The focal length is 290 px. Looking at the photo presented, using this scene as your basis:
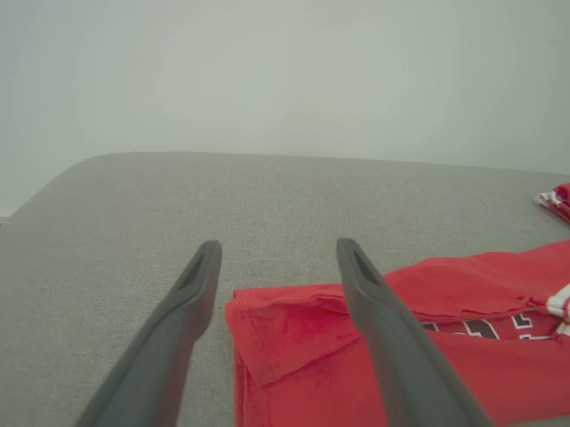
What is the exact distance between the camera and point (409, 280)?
0.801 feet

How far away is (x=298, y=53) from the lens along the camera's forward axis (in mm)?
608

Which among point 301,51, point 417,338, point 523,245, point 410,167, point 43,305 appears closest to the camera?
point 417,338

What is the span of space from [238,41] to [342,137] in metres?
0.307

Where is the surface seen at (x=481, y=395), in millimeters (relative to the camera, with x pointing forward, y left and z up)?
(196, -142, -131)

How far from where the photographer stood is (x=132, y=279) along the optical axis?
0.858 ft

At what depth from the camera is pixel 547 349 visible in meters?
0.226

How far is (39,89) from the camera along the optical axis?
2.055ft

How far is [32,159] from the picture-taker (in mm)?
719

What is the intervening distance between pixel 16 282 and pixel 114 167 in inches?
9.02

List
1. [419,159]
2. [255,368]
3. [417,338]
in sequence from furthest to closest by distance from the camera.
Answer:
1. [419,159]
2. [255,368]
3. [417,338]

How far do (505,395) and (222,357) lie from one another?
0.211 meters

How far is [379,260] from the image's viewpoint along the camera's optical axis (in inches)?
11.84

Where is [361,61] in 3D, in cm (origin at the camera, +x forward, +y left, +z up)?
(61.9, -16.2, 31.9)

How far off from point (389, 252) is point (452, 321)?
97 mm

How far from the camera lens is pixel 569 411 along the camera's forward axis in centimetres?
19.9

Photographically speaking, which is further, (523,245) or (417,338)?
(523,245)

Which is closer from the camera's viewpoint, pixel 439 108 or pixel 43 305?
pixel 43 305

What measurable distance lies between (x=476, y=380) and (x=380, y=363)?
8.03 inches

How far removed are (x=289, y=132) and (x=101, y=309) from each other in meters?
0.560

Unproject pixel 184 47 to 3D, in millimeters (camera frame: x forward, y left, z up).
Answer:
(596, 202, 337)

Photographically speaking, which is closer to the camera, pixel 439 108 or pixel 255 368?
pixel 255 368

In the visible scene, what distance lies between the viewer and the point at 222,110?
664 mm
